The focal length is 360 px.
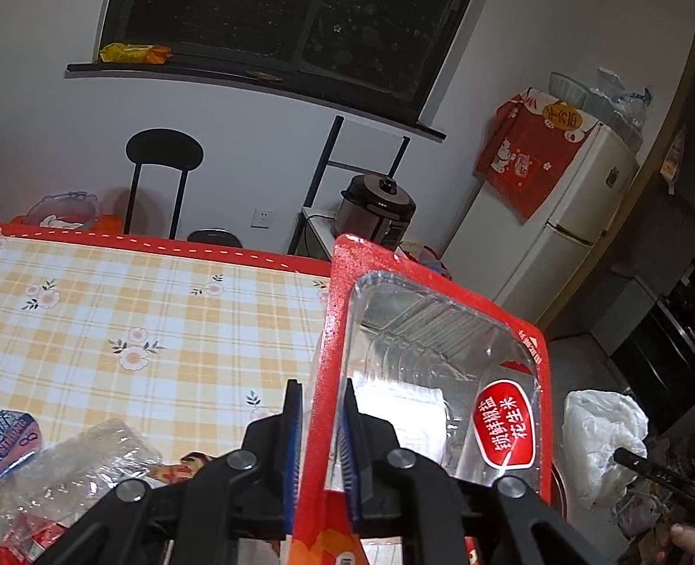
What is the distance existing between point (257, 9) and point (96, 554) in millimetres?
1475

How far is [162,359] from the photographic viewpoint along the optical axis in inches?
15.39

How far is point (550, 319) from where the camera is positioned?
1761 mm

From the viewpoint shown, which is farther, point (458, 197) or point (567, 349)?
point (567, 349)

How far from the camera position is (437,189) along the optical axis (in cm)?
176.7

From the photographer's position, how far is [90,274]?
0.44m

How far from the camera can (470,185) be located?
1.81 meters

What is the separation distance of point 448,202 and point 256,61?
1.19 meters

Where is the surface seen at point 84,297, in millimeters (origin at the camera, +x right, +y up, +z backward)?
(-369, -16, -405)

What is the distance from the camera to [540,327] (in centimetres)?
181.0

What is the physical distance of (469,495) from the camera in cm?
7.1

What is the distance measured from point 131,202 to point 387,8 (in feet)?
4.18

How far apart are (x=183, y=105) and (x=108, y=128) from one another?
0.29 metres

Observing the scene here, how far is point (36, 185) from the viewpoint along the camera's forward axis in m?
0.95

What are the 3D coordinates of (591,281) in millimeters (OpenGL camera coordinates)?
(1373, 25, -1668)

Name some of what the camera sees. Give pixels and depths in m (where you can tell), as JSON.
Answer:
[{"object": "clear plastic tray window", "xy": [428, 373]}, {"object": "checked tablecloth", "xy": [86, 327], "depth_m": 0.373}, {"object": "stool", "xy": [164, 150], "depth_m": 0.896}]

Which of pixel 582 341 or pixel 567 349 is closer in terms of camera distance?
pixel 567 349

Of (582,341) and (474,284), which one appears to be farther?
(582,341)
